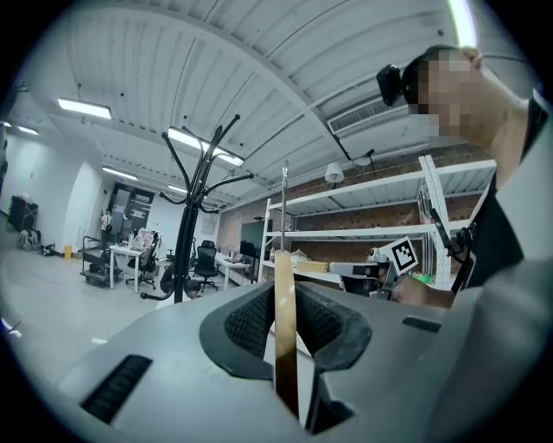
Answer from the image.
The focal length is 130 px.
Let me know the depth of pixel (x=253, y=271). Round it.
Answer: 2.7 m
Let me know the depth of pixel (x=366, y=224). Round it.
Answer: 1.5 m
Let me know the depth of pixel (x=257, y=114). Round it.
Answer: 1.5 m
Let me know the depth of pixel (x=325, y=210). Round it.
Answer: 1.9 m
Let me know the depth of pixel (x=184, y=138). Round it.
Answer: 1.4 m
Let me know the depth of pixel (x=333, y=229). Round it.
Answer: 1.8 m
